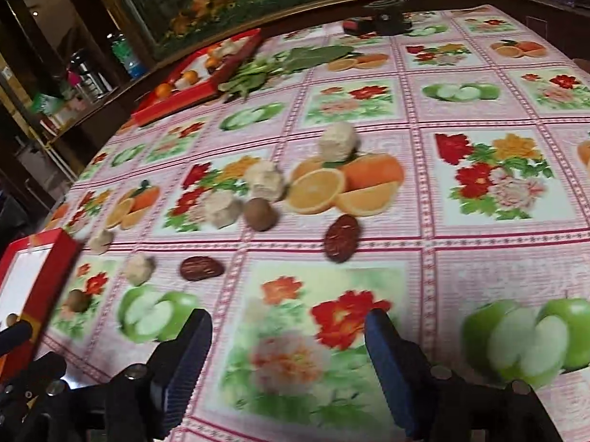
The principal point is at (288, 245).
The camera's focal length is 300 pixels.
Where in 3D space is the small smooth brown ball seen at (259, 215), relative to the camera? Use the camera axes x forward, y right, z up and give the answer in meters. [0.193, -0.018, 0.017]
